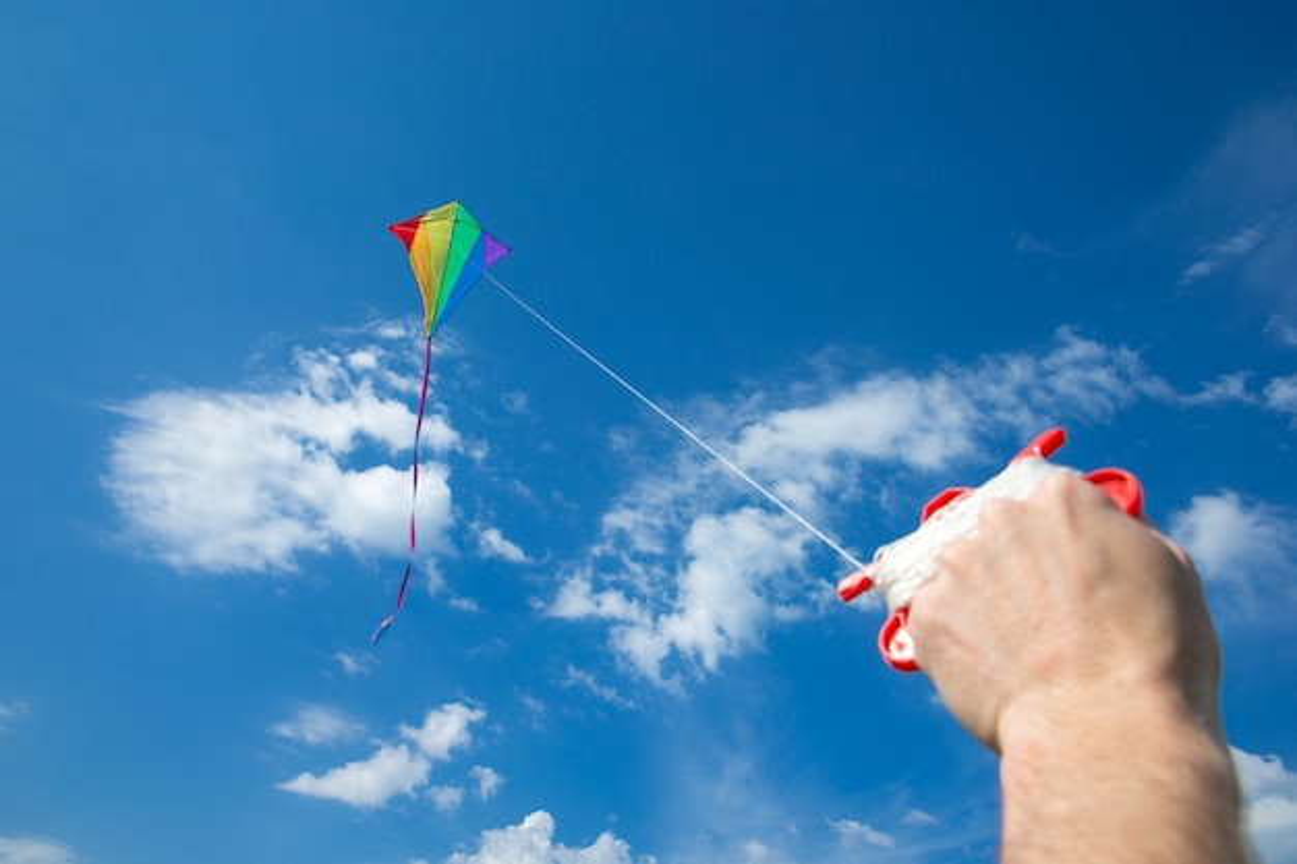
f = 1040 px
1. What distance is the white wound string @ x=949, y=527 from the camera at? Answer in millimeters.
319 mm.
